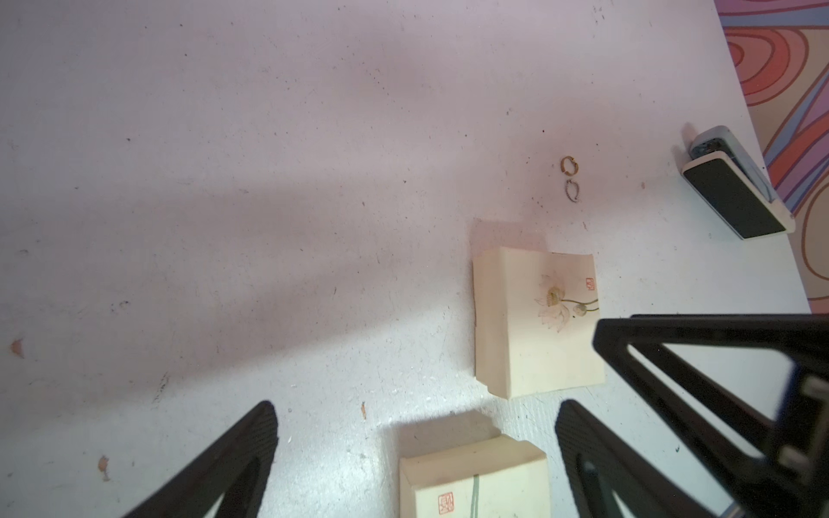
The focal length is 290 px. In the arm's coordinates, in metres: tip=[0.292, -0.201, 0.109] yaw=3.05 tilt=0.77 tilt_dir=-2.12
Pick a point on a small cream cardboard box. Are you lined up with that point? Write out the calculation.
Small cream cardboard box: pixel (536, 292)
Spot straight below the gripper: (356, 372)
Gap right in the image ≈ 0.113 m
Gap up in the image ≈ 0.048 m
Image right, in the arm's axes = (cos(yaw), sin(yaw)) = (cos(3.05), sin(3.05)) = (-0.996, 0.091)
Image up, in the arm's axes = (-sin(yaw), cos(yaw)) = (-0.091, -0.996)
Move = gap right · image right + gap up · image up = 0.113 · (-0.996, 0.091) + 0.048 · (-0.091, -0.996) = (-0.117, -0.038) m
Target = tip + move = (0.292, -0.201) + (-0.117, -0.038) = (0.175, -0.239) m
Distance to move = √((-0.117)² + (-0.038)²) = 0.123 m
Lined up (within 0.02 m)? 0.123 ≥ 0.02, so no
